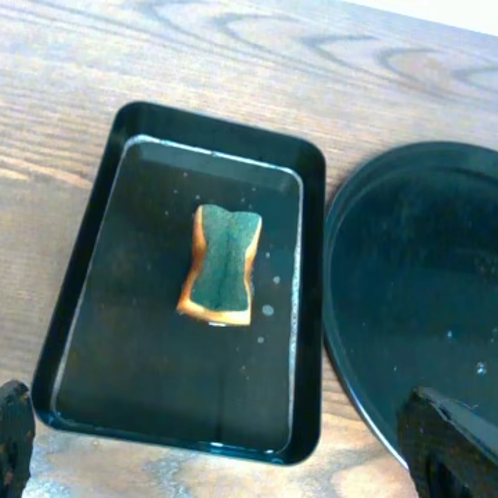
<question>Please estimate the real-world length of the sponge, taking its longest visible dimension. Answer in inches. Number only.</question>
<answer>3.5</answer>
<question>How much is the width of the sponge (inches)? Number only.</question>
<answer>1.8</answer>
